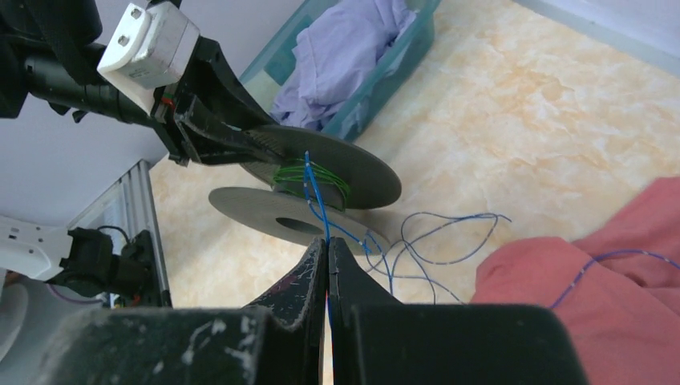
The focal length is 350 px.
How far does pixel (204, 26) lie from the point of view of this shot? 0.674 metres.
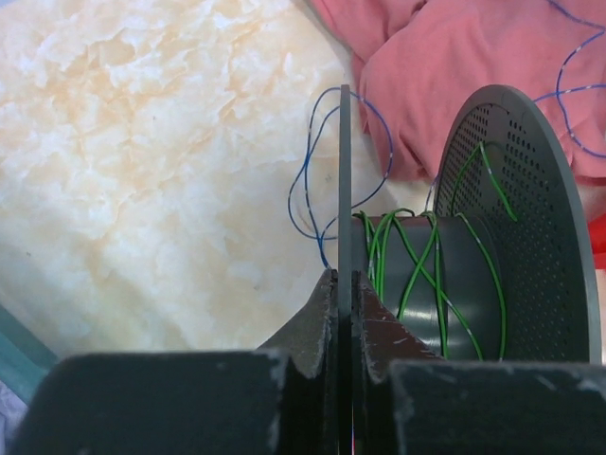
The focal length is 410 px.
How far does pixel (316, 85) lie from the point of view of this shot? 0.337 metres.
